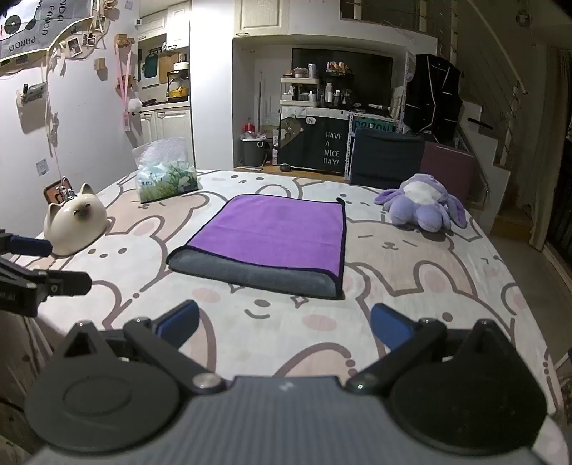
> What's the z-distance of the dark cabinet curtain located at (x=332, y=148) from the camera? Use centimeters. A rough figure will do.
about 219 cm
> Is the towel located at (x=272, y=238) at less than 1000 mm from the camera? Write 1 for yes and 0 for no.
1
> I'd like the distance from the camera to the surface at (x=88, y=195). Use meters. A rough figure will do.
about 0.48 m
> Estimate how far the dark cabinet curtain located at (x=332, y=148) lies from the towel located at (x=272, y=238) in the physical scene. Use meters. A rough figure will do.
about 1.90 m
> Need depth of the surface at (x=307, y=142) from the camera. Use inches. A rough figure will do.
about 88 in
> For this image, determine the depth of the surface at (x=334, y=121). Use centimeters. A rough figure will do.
about 205 cm
